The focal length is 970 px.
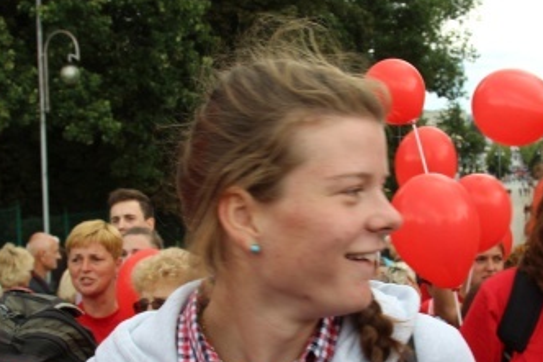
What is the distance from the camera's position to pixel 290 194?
1708mm

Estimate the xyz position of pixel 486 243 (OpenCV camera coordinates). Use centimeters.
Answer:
(125, 36, 567)

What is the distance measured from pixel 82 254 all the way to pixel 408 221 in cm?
150

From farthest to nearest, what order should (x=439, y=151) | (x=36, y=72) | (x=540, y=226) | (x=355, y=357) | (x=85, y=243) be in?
1. (x=36, y=72)
2. (x=439, y=151)
3. (x=85, y=243)
4. (x=540, y=226)
5. (x=355, y=357)

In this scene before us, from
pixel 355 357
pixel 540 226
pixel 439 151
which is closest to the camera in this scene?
pixel 355 357

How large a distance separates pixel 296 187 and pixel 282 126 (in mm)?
119

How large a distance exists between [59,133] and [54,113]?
3.35 m

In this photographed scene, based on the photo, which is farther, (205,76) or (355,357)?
(205,76)

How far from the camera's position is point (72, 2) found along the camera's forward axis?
60.4 feet

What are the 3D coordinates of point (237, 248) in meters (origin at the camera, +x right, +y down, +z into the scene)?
(-0.06, 0.13, 1.82)

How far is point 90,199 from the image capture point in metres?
25.1

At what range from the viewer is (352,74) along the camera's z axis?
197 centimetres

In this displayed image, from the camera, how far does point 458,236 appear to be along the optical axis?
440 cm

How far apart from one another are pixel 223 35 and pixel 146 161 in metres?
3.76

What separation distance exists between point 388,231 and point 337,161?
0.50 feet

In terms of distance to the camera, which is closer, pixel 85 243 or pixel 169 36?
pixel 85 243

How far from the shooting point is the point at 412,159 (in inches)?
268

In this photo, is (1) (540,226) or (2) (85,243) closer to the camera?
(1) (540,226)

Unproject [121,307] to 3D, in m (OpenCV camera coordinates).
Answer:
(-0.69, 0.58, 4.42)

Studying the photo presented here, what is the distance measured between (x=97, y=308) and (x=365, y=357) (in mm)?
2846

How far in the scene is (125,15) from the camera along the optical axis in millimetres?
20539

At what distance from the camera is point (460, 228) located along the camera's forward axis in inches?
173

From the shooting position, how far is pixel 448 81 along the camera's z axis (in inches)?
1337
